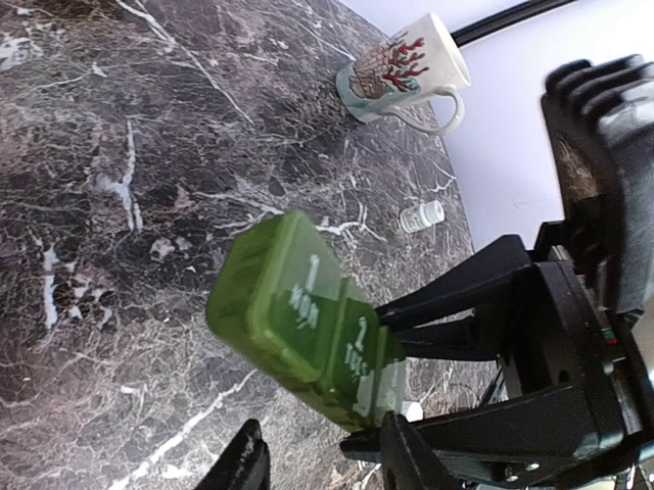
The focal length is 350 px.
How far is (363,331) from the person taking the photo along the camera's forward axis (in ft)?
0.354

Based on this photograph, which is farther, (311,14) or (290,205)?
(311,14)

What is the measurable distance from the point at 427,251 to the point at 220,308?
426 millimetres

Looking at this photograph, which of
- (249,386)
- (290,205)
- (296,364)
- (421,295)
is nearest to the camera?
(296,364)

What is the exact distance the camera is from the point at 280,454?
0.216 meters

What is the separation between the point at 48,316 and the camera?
0.133 meters

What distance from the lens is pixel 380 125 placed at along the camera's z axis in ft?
1.464

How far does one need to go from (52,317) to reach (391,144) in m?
0.435

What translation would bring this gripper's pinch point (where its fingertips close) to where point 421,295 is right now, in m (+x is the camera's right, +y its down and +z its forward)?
(0.035, -0.036, 0.032)

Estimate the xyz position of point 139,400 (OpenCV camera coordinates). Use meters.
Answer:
(-0.095, 0.082, 0.158)

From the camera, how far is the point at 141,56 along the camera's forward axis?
0.198 m

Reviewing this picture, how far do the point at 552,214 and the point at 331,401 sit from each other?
2.343ft

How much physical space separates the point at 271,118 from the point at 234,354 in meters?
0.194

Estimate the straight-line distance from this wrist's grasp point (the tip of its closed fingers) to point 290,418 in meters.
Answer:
0.156

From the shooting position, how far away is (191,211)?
21.1cm

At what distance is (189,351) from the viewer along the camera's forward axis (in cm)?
18.9

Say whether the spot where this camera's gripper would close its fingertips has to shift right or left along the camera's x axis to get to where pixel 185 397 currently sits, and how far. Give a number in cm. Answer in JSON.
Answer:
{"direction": "left", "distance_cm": 7.8}

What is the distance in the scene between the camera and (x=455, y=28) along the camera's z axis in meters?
0.639

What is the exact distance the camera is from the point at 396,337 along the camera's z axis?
13.0 centimetres

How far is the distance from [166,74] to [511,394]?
0.283m

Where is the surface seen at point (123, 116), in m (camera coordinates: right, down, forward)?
(-0.120, -0.080, 0.184)

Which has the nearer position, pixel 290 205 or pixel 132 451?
pixel 132 451

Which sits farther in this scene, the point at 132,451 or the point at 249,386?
the point at 249,386

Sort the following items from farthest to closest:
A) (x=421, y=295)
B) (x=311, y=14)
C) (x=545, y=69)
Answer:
1. (x=545, y=69)
2. (x=311, y=14)
3. (x=421, y=295)

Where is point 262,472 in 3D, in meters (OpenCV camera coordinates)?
(-0.016, 0.063, 0.083)

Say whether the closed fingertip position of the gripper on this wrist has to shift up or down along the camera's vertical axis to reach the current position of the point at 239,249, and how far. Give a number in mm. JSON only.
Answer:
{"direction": "up", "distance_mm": 53}

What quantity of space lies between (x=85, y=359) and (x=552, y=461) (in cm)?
19.7
